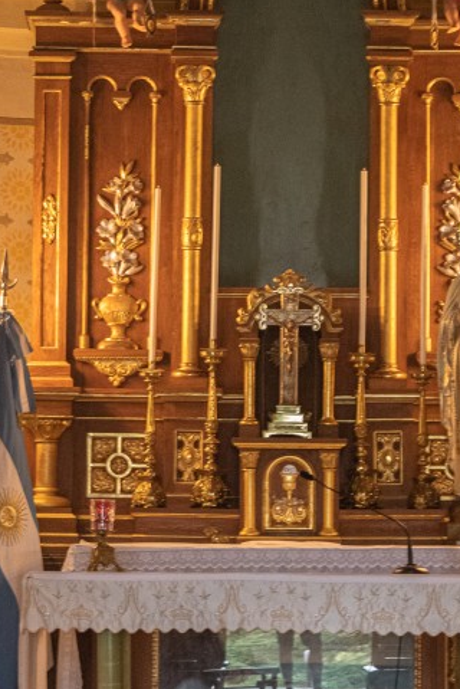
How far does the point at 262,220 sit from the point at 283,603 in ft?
10.7

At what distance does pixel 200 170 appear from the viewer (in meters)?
13.5

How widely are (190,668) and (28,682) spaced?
870 mm

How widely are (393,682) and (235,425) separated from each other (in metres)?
2.19

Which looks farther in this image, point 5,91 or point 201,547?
point 5,91

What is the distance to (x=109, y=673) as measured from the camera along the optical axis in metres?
11.2

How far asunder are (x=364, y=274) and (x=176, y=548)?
2263mm

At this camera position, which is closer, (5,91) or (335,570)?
(335,570)

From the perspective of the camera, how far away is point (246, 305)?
43.3 feet

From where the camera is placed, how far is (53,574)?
11.3 metres

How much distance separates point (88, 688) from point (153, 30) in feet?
13.5

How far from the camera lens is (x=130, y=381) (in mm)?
13529

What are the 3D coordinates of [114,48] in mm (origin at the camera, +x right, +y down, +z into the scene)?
(-718, -1836, 13750)

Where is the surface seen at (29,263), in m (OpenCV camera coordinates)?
(-1.33, -0.53, 14.76)

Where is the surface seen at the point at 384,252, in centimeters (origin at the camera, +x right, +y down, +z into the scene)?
(94, -56, 1345)

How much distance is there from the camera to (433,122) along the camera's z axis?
45.0 feet

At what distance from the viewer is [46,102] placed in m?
13.7

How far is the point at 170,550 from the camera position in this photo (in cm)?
1197

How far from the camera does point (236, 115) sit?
1379 centimetres

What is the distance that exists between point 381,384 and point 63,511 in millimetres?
2035
